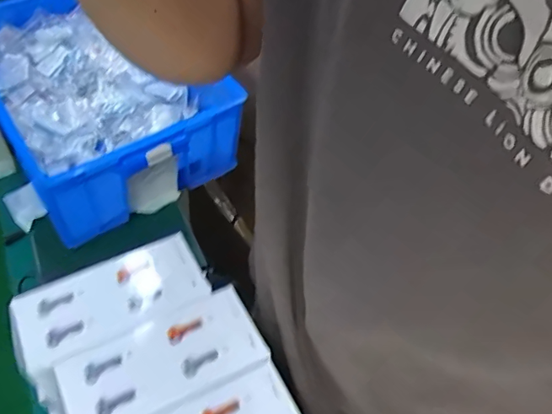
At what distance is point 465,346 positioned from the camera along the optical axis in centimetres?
25.7

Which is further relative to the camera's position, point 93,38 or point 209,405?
point 93,38

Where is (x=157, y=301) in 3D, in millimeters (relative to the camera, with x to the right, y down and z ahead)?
(-105, 83, 411)

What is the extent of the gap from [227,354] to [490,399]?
0.194 m

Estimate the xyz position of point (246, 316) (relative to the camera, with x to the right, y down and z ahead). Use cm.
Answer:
(-2.7, 9.4, 41.3)

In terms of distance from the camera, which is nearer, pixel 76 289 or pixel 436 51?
pixel 436 51

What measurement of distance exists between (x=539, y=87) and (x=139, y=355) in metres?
0.325

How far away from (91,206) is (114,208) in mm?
45

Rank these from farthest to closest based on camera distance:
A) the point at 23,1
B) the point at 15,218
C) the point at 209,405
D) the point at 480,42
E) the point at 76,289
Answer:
the point at 23,1 → the point at 15,218 → the point at 76,289 → the point at 209,405 → the point at 480,42

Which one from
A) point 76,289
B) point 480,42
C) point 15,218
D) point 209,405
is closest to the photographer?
point 480,42

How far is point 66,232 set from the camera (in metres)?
0.709

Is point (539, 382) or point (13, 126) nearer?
point (539, 382)

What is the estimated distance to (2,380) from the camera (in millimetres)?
1319

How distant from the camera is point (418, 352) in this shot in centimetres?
29.2

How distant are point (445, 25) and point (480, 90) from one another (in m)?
0.031

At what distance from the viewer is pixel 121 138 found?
86.8cm

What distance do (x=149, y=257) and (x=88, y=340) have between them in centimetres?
8.8

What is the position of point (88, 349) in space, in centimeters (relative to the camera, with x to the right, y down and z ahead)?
(-15.3, 11.6, 37.6)

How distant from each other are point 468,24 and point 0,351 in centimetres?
147.1

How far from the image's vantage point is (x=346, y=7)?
0.787 ft

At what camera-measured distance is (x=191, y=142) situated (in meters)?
0.756

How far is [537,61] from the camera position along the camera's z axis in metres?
0.190

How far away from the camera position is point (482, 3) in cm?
20.1
